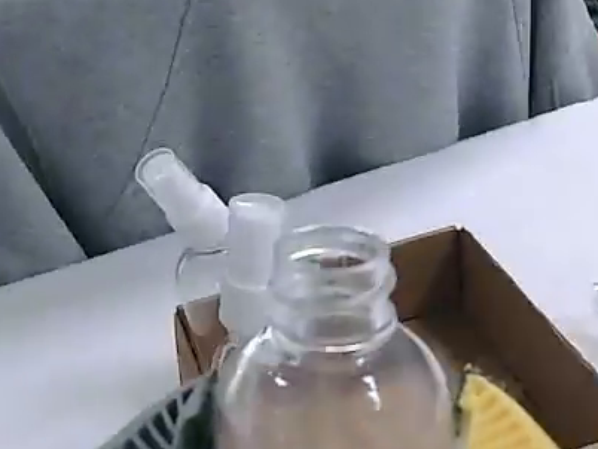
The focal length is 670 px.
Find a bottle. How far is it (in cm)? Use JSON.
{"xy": [335, 417], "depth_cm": 11.0}
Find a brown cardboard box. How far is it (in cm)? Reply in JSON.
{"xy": [454, 296], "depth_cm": 36.8}
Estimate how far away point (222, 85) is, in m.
0.471
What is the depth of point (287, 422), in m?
0.112
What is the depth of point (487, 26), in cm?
51.5
